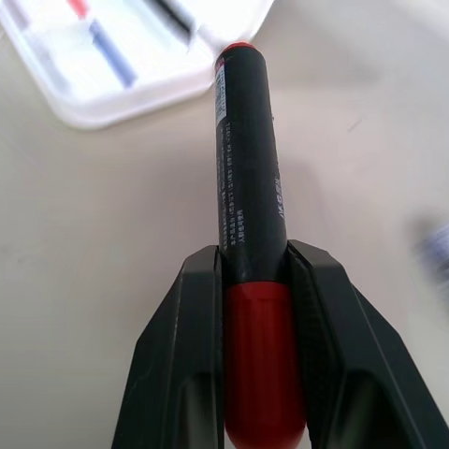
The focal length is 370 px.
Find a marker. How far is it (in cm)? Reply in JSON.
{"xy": [263, 392], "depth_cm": 6.9}
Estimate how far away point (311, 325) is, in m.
0.068
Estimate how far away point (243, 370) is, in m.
0.072
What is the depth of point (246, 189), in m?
0.095
